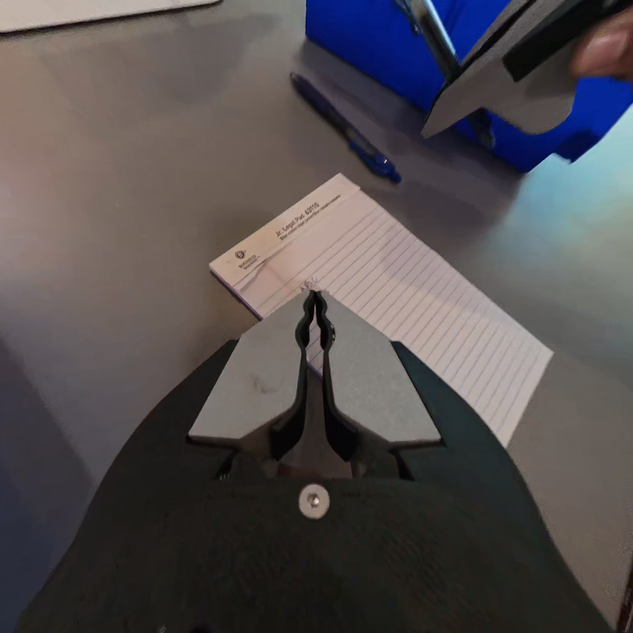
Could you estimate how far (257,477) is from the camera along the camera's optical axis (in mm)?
56

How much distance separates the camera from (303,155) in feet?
0.71

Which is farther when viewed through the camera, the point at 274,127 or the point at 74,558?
the point at 274,127

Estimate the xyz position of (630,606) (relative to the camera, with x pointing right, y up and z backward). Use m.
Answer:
(0.168, -0.155, -0.142)

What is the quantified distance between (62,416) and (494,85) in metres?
0.28

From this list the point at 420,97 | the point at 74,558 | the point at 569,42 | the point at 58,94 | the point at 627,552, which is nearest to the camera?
the point at 74,558

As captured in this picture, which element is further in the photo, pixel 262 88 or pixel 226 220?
pixel 262 88

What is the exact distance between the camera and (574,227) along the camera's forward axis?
243mm

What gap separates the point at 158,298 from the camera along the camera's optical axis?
0.510ft

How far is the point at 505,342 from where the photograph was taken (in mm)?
186

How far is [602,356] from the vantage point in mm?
197

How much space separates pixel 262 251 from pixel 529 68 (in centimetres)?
16.4

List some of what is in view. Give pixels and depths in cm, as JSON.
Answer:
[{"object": "blue bin", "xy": [370, 44], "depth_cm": 24.8}, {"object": "lined white notepad", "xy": [411, 291], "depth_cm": 18.7}]

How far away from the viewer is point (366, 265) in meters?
0.19

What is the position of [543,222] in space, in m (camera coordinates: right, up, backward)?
(0.203, 0.084, -0.238)

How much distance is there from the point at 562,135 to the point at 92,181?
0.36 metres

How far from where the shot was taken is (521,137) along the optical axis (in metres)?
0.23

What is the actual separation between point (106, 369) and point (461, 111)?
0.823 feet
